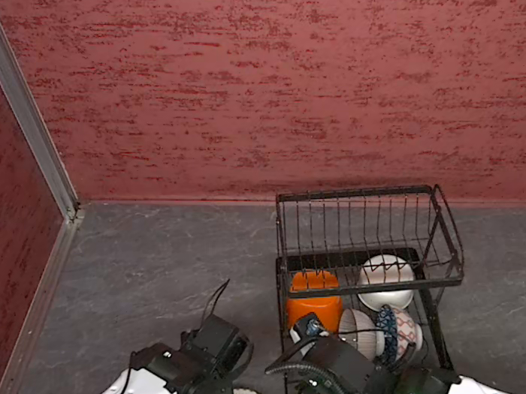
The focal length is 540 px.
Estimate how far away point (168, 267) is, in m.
1.125
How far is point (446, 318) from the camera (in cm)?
105.4
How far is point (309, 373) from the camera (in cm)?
58.8
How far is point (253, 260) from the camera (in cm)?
113.8
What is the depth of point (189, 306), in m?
1.065
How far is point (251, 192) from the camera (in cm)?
125.5
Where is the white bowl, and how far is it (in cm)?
(399, 299), 100.7 cm
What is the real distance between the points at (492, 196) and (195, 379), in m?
0.897
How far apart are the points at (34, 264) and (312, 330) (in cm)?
73.5
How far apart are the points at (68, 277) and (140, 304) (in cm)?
18.2
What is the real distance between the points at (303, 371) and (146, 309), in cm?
55.4
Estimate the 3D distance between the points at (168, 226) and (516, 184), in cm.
78.3
